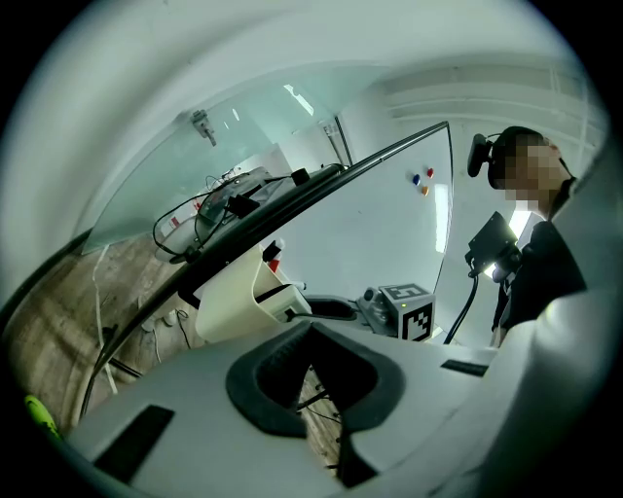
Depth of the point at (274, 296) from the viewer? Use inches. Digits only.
6.6
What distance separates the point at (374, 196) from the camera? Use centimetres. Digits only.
28.2
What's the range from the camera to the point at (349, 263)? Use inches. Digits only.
12.6
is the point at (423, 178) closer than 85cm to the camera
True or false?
true
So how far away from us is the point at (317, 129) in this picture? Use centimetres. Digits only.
287.2
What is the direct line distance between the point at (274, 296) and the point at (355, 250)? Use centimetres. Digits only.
20.8
